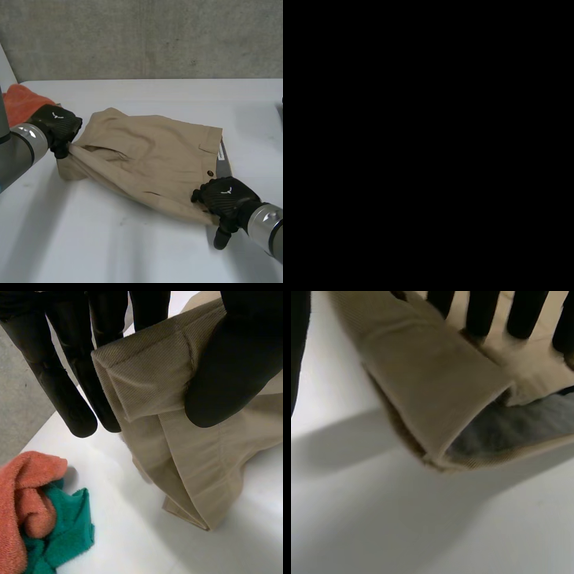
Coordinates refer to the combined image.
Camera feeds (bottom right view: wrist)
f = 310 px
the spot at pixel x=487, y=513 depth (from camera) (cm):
15.1
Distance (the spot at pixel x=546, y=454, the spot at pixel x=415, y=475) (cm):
7.9
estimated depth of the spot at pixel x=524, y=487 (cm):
16.3
